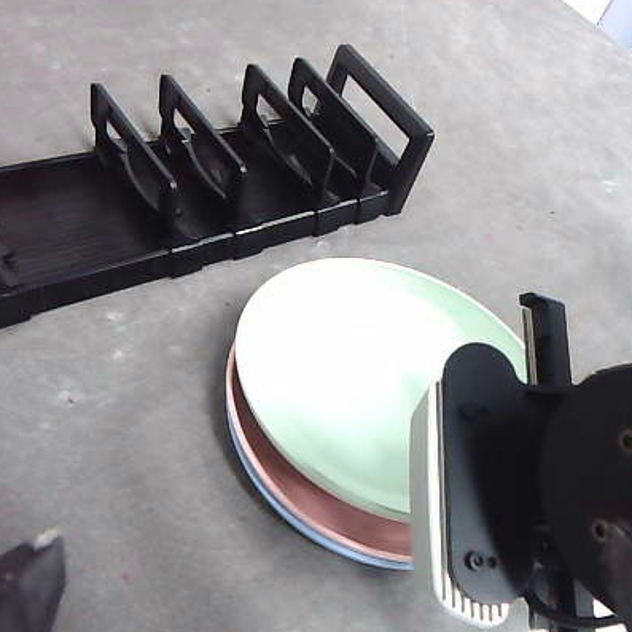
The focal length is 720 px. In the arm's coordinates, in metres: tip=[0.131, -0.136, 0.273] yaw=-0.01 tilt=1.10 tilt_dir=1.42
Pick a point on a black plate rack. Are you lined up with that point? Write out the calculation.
Black plate rack: pixel (56, 231)
Going straight down, the gripper lands: below the picture
Error right in the picture ≈ -0.133 m
Error up in the picture ≈ 0.332 m
Picture right, in the arm's axes = (cos(yaw), sin(yaw)) = (cos(-0.01), sin(-0.01)) = (1.000, -0.010)
Picture up, in the arm's axes = (-sin(yaw), cos(yaw)) = (0.010, 1.000)
Move = error right * picture right + error up * picture up = -0.133 * (1.000, -0.010) + 0.332 * (0.010, 1.000) = (-0.130, 0.333) m
New position = tip + move = (0.131, -0.136) + (-0.130, 0.333) = (0.001, 0.197) m
Length of the move = sqrt((-0.130)^2 + 0.333^2) = 0.357 m
Lined up (within 0.02 m)? 0.357 >= 0.02, so no
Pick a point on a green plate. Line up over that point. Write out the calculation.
Green plate: pixel (357, 376)
Going straight down, the gripper lands: below the picture
Error right in the picture ≈ 0.069 m
Error up in the picture ≈ 0.237 m
Picture right, in the arm's axes = (cos(yaw), sin(yaw)) = (cos(-0.01), sin(-0.01)) = (1.000, -0.010)
Picture up, in the arm's axes = (-sin(yaw), cos(yaw)) = (0.010, 1.000)
Move = error right * picture right + error up * picture up = 0.069 * (1.000, -0.010) + 0.237 * (0.010, 1.000) = (0.071, 0.236) m
New position = tip + move = (0.131, -0.136) + (0.071, 0.236) = (0.202, 0.100) m
Length of the move = sqrt(0.071^2 + 0.236^2) = 0.246 m
Lined up before moving (within 0.02 m)? 0.246 >= 0.02, so no
